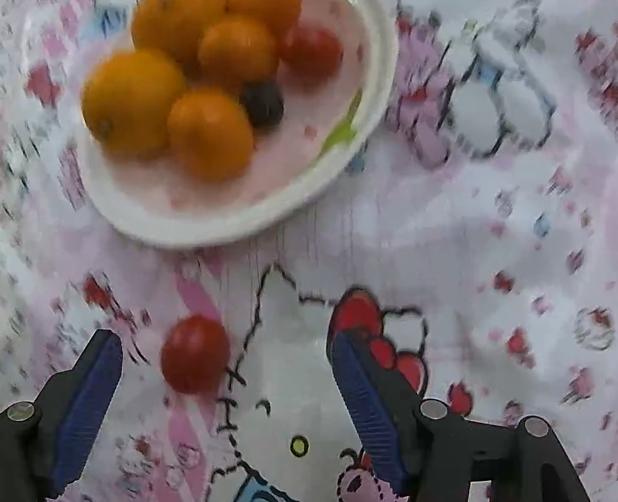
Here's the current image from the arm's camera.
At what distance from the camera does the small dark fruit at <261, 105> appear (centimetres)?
17.7 centimetres

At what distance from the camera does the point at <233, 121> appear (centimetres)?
16.3 centimetres

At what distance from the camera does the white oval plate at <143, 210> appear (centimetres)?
18.4 centimetres

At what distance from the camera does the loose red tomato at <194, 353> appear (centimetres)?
16.3 centimetres

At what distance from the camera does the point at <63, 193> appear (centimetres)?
21.8 centimetres

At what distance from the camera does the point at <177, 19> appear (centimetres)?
17.0 centimetres

